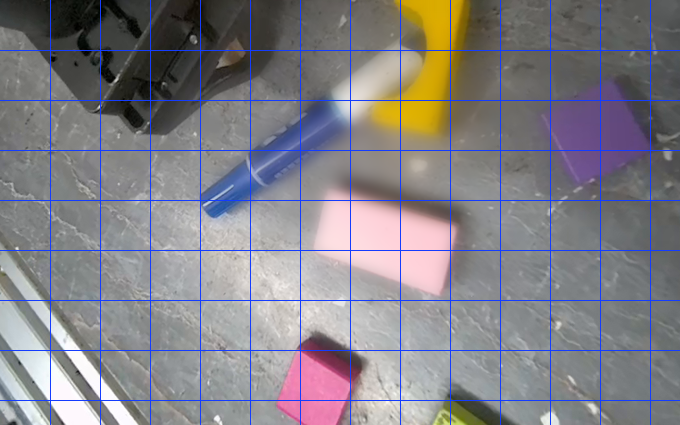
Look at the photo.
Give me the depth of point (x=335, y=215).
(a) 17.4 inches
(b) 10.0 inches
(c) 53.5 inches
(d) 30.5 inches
b
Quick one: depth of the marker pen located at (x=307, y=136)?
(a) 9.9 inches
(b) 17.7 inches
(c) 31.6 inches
a
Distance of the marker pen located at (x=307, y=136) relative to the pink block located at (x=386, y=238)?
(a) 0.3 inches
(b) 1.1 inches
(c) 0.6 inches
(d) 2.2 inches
d
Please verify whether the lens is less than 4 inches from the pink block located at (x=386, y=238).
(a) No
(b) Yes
a
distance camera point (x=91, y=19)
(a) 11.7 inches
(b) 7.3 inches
b
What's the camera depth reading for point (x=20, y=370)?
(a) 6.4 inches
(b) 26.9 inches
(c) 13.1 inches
c
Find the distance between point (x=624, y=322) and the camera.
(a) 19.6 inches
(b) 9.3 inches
b
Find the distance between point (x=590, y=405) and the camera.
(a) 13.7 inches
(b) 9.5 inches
b
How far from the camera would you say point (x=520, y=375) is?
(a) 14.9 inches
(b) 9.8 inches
b
